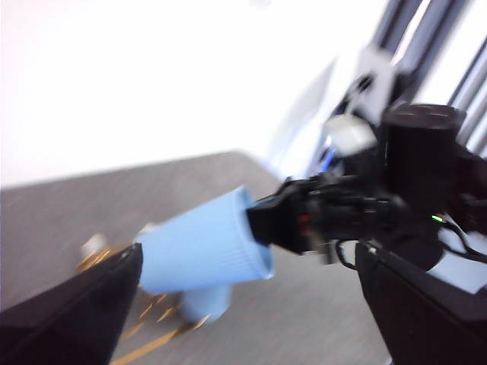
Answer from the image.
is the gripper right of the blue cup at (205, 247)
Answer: Yes.
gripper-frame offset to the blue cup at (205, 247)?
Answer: 4.3 centimeters left / 10.8 centimeters down / 18.3 centimeters forward.
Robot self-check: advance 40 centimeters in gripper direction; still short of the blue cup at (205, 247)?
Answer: No.
